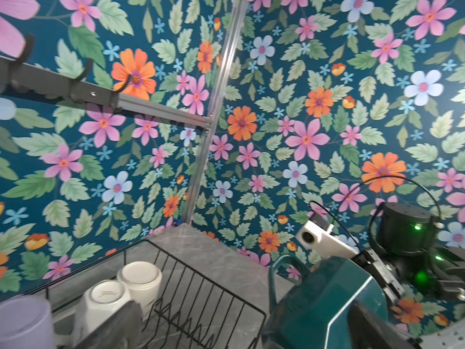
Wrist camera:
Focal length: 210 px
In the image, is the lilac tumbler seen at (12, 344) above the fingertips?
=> Nope.
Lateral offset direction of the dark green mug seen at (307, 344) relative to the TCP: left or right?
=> My answer: right.
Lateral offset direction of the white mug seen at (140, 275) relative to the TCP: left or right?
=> My answer: left.
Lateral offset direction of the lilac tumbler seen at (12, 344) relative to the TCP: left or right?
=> My answer: left.
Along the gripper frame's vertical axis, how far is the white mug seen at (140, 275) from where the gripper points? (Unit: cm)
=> In the gripper's frame, the vertical correction needed to align with the white mug seen at (140, 275) is 25.8 cm down.
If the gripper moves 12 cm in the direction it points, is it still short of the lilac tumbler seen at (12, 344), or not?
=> Nope.
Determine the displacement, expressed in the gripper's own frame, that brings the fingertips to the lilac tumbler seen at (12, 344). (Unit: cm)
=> Move 25.5 cm left, 15.4 cm down and 7.1 cm forward.
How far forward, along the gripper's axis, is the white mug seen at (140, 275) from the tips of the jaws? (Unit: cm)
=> Something like 25.7 cm.
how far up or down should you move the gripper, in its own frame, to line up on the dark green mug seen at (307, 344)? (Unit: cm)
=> It's 7.8 cm down in the gripper's frame.
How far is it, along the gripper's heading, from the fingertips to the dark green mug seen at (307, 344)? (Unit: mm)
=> Looks like 30 mm.
